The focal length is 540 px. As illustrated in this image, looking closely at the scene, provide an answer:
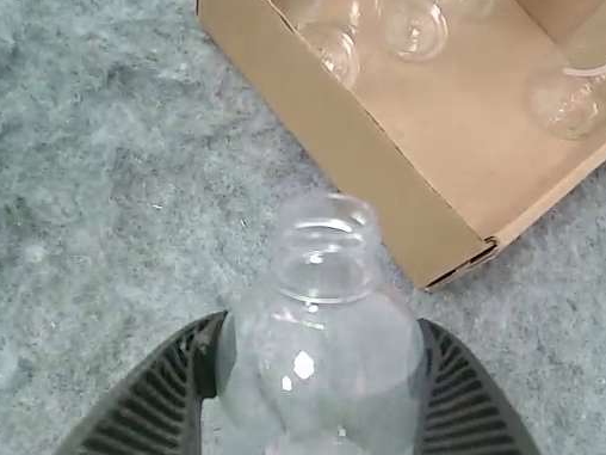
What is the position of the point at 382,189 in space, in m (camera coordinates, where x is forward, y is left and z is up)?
(0.193, -0.028, 0.014)

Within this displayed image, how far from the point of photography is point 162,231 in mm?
202

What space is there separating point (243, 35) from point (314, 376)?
0.485 ft

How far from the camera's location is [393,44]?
0.26m

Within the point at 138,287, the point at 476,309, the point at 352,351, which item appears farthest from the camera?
the point at 476,309

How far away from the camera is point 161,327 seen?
18.9cm

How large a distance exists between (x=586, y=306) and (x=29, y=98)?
0.24 meters

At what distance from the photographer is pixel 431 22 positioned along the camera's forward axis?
0.875ft

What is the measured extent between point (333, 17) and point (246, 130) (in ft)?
0.24

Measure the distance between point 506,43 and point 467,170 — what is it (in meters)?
0.08

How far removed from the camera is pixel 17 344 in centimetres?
17.7

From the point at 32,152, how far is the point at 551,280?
21.5 centimetres

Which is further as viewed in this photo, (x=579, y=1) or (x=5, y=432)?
(x=579, y=1)

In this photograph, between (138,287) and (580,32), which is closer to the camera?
(138,287)

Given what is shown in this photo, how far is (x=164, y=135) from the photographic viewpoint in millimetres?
216

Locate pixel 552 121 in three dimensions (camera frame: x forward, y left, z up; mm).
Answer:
(263, -122, 52)

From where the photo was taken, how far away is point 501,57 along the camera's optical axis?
27.1 centimetres

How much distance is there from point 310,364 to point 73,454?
4.6cm

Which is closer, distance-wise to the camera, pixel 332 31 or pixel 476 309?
pixel 476 309

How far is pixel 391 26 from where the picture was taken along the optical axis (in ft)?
0.85

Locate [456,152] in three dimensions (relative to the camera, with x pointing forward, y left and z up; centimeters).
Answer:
(24.4, -6.9, 3.4)

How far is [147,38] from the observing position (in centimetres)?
23.1

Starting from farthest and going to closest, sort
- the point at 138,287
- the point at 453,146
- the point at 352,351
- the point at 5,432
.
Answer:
the point at 453,146
the point at 138,287
the point at 5,432
the point at 352,351
